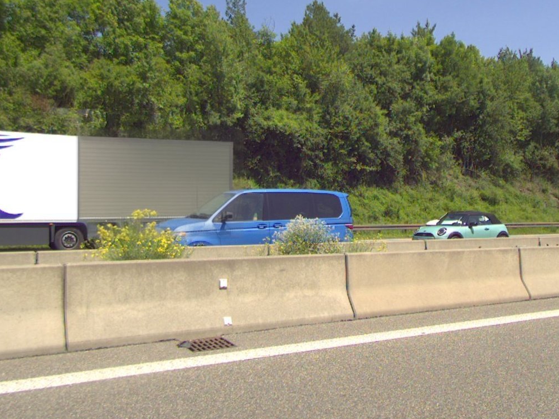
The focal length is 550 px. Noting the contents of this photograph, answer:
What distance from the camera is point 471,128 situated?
168 feet

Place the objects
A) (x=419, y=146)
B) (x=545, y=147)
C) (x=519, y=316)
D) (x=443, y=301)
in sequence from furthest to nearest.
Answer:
(x=545, y=147)
(x=419, y=146)
(x=443, y=301)
(x=519, y=316)

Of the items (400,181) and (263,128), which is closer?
(263,128)

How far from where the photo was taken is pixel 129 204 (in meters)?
20.5

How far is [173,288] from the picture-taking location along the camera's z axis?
621 cm

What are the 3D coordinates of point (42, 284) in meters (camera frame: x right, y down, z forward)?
(-2.34, 0.71, 5.50)

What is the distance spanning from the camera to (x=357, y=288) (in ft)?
24.4

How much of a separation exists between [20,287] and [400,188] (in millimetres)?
37218

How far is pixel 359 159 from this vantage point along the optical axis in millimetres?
42981

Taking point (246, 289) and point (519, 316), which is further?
point (519, 316)

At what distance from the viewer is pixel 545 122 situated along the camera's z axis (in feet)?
172

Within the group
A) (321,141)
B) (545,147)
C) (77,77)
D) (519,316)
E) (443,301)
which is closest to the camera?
(519,316)

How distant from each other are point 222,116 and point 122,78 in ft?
21.8

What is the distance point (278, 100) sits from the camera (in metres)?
39.4

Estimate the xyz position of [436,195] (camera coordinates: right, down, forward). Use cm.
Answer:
(1259, -110, 4371)

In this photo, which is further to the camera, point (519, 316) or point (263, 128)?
point (263, 128)

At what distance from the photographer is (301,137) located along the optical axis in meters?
38.3

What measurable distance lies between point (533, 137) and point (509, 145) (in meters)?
4.55

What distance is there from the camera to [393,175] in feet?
144

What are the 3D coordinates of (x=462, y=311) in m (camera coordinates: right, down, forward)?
(2.53, 1.35, 7.50)

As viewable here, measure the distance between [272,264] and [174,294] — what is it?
1255 mm

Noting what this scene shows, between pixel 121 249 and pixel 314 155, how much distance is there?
3343cm

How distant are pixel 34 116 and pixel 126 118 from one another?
20.4 feet
